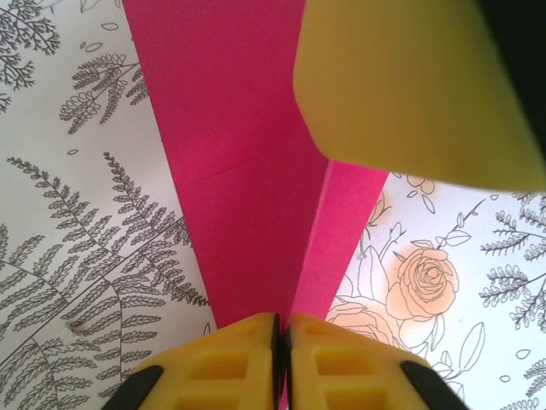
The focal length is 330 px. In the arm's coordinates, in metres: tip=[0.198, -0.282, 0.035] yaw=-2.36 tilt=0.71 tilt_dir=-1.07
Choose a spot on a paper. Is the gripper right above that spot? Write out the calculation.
Paper: pixel (444, 282)
Spot straight below the gripper: (268, 319)
Offset right in the picture ≈ 0.071 m
Offset up in the picture ≈ 0.011 m
Picture right, in the arm's axes = (cos(yaw), sin(yaw)) = (cos(-2.36), sin(-2.36)) = (-0.710, -0.704)
Picture up, in the arm's axes = (-sin(yaw), cos(yaw)) = (0.704, -0.710)
Move = offset right · picture right + offset up · picture up = 0.071 · (-0.710, -0.704) + 0.011 · (0.704, -0.710) = (-0.043, -0.058) m
New position = tip + move = (0.198, -0.282) + (-0.043, -0.058) = (0.155, -0.340) m
Distance to move = √((-0.043)² + (-0.058)²) = 0.072 m
Lined up (within 0.02 m)? 0.072 ≥ 0.02, so no
